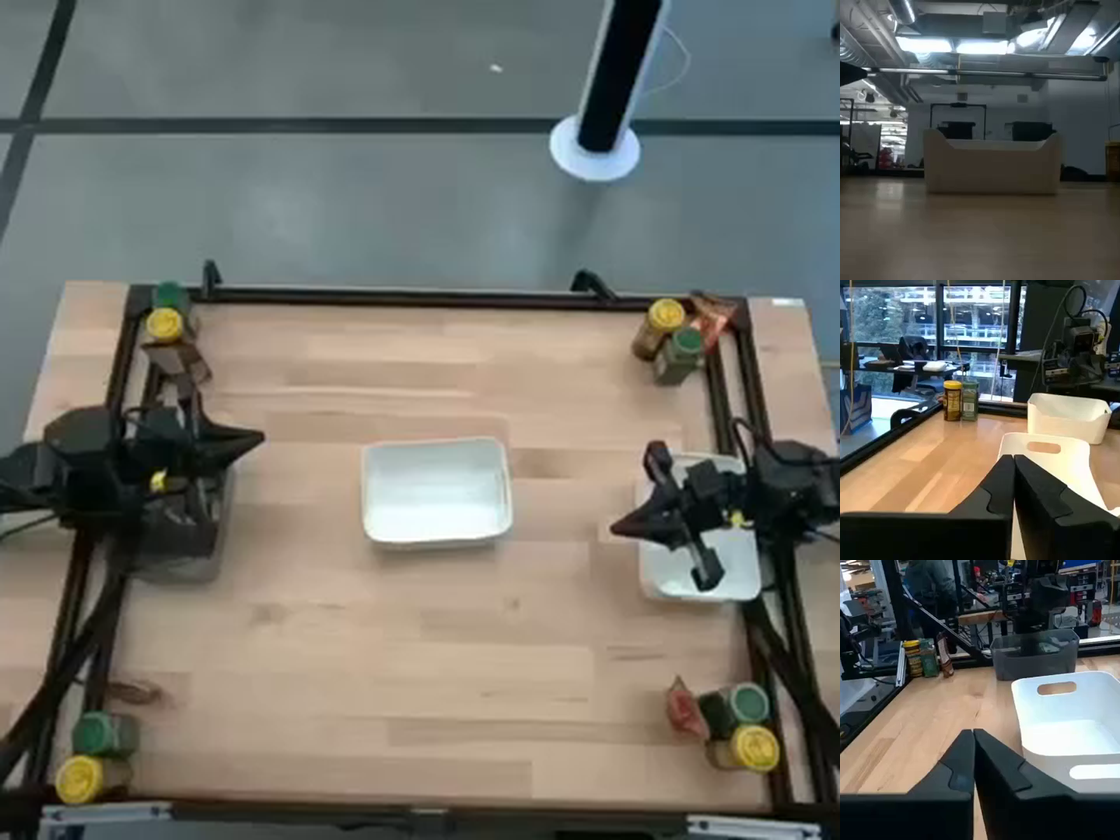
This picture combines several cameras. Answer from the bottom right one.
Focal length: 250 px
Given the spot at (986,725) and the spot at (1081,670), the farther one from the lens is the spot at (1081,670).
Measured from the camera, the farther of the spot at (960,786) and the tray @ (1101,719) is the tray @ (1101,719).
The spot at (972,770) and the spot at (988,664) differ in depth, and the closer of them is the spot at (972,770).
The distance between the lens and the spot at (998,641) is 657 mm.
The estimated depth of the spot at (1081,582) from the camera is 553 mm.
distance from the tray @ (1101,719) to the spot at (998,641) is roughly 333 mm
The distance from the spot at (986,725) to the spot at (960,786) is 367 mm.
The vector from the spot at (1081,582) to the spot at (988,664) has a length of 307 mm.
